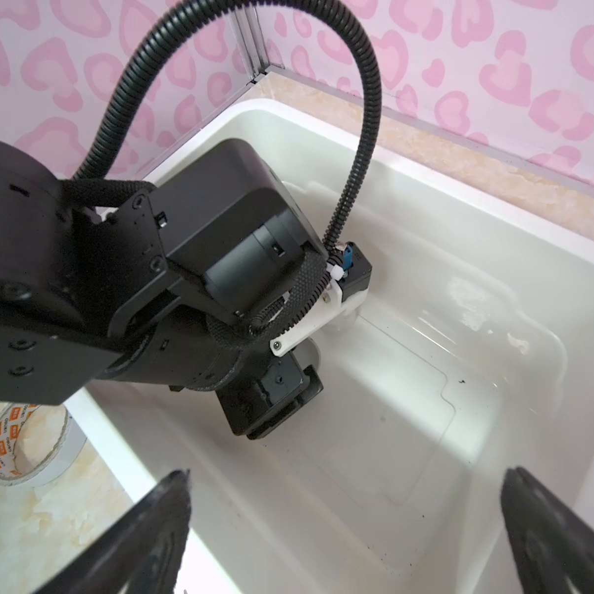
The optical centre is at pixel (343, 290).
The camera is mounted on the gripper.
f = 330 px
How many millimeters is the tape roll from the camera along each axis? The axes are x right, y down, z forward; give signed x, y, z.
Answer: (-351, 134, 341)
